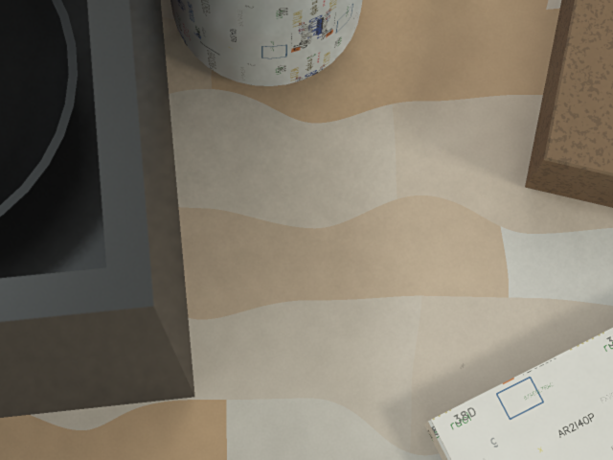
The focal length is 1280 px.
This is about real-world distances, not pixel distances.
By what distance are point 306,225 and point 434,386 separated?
75 millimetres

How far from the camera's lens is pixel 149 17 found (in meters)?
0.401

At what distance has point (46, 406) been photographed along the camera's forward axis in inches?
17.29

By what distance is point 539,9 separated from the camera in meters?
0.499

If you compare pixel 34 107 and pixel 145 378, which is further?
pixel 34 107

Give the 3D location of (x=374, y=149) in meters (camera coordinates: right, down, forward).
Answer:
(0.025, -0.030, 0.483)

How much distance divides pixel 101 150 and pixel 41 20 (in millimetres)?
176

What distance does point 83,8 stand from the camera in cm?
49.0

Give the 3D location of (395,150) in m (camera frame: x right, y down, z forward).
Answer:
(0.033, -0.030, 0.483)

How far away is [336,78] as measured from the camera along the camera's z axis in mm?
489

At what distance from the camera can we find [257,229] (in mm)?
474

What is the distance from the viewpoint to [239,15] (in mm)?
422

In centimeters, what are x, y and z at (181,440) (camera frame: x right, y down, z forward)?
(-4.4, 7.4, 45.4)

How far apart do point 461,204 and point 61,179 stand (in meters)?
0.148

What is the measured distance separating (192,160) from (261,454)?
11.2cm

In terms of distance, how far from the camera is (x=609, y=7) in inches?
18.15

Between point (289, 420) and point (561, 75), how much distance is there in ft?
0.513

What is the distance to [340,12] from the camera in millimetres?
442

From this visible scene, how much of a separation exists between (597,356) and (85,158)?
0.199 metres
